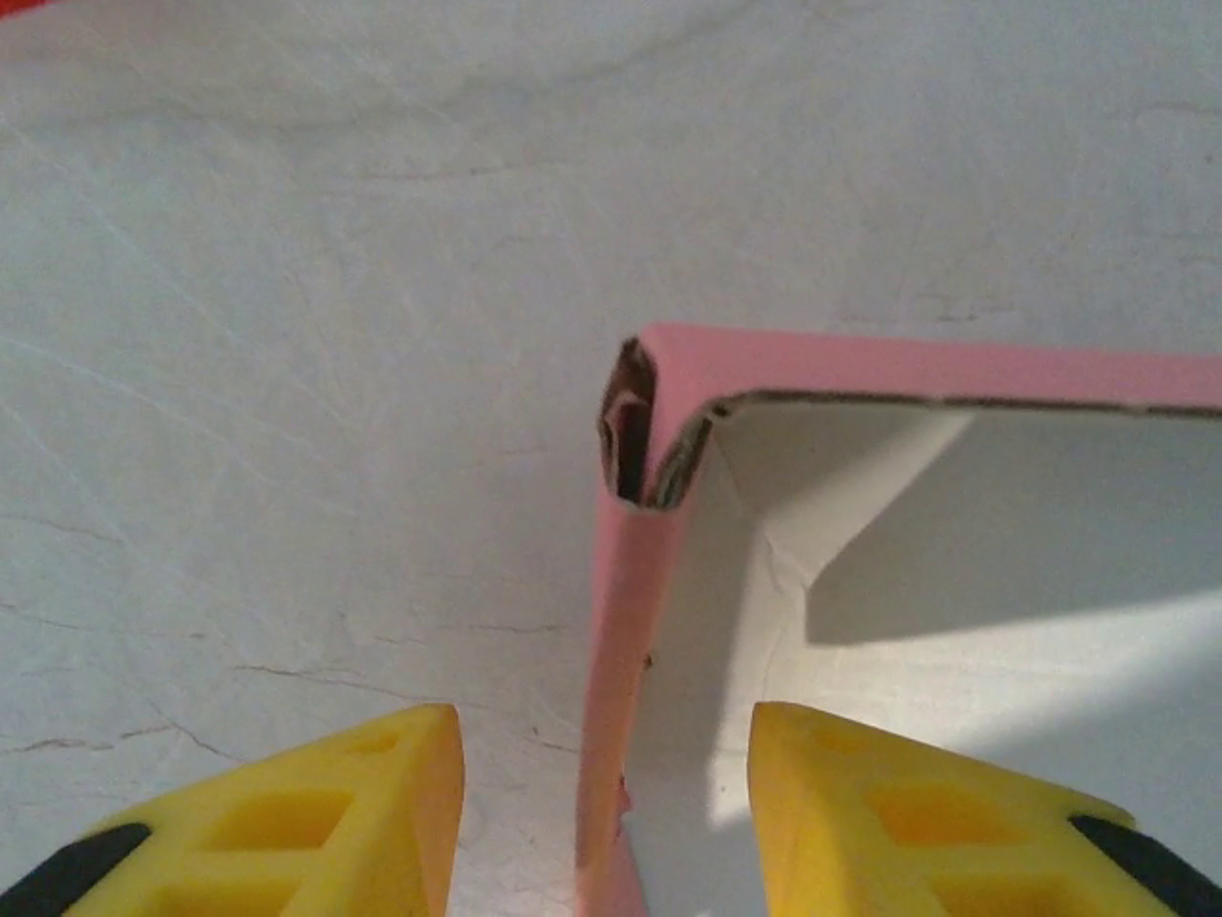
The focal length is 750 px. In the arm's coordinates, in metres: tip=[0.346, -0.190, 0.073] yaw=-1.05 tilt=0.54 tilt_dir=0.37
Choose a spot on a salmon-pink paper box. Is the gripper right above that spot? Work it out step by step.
Salmon-pink paper box: pixel (812, 495)
Where the gripper would land: (581, 667)
Gap right in the picture ≈ 0.043 m
Gap up in the picture ≈ 0.032 m
Picture right, in the arm's axes = (cos(yaw), sin(yaw)) = (cos(-1.05), sin(-1.05)) = (0.498, -0.867)
Picture up, in the arm's axes = (-sin(yaw), cos(yaw)) = (0.867, 0.498)
Move = gap right × picture right + gap up × picture up = 0.043 × (0.498, -0.867) + 0.032 × (0.867, 0.498) = (0.049, -0.021) m
Target = tip + move = (0.346, -0.190) + (0.049, -0.021) = (0.395, -0.211) m
Length of the move = √(0.049² + (-0.021)²) = 0.053 m
Lined up (within 0.02 m)? 0.053 ≥ 0.02, so no
